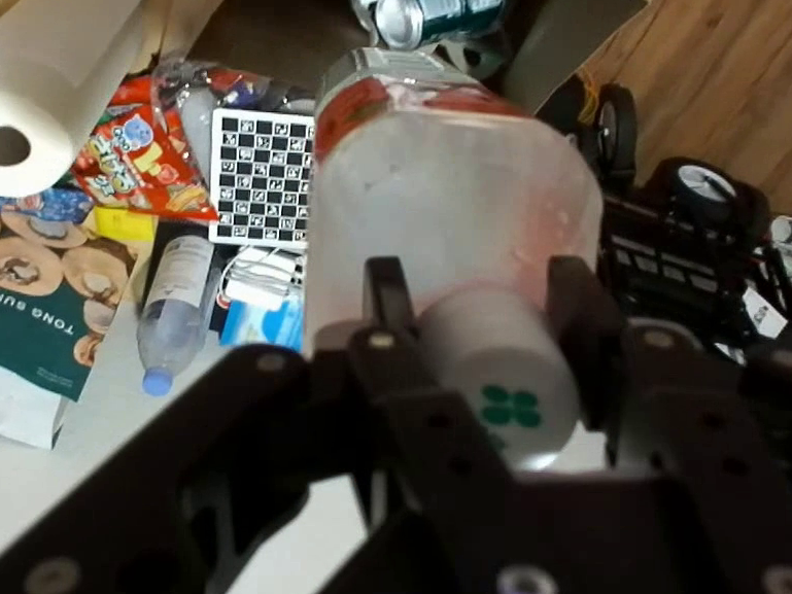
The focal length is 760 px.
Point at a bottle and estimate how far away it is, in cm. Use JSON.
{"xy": [181, 295], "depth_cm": 90.5}
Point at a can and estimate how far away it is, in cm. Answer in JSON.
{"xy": [438, 7], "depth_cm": 60.5}
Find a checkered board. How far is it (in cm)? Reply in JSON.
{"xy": [260, 169], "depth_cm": 91.8}
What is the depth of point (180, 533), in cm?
8.6
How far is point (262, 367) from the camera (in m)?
0.12
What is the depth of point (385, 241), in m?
0.17
